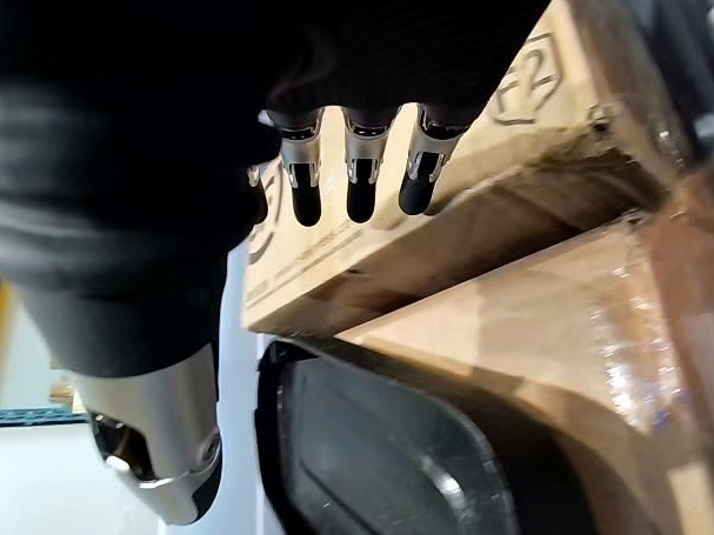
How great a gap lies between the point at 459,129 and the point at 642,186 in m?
0.094

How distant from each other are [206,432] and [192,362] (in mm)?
20

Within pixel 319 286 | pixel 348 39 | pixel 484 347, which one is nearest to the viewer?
pixel 348 39

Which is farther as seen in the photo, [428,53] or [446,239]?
[446,239]

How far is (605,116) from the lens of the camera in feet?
0.455

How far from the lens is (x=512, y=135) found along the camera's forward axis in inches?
6.31

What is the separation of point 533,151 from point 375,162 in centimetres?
6.4

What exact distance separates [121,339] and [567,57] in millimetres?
177

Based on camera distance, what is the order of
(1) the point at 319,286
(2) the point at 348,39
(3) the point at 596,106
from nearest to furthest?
(2) the point at 348,39, (3) the point at 596,106, (1) the point at 319,286

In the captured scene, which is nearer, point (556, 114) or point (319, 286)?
point (556, 114)

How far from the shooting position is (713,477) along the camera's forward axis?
121mm

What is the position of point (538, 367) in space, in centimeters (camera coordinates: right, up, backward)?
(7.8, -4.3, -16.2)

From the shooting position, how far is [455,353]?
19.3 cm

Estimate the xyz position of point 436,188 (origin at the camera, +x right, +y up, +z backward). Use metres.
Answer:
(0.038, 0.037, -0.179)

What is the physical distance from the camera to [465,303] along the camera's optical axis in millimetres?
196

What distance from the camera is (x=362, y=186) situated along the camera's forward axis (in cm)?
15.4

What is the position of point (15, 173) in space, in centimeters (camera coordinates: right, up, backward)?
(-4.2, 1.2, -4.5)

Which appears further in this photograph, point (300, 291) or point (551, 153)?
point (300, 291)

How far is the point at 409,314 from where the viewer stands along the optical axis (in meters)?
0.222

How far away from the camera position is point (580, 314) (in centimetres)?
15.6

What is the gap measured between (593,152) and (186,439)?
0.537ft

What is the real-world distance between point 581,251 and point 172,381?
0.162 m

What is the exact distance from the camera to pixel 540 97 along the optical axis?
0.155 metres
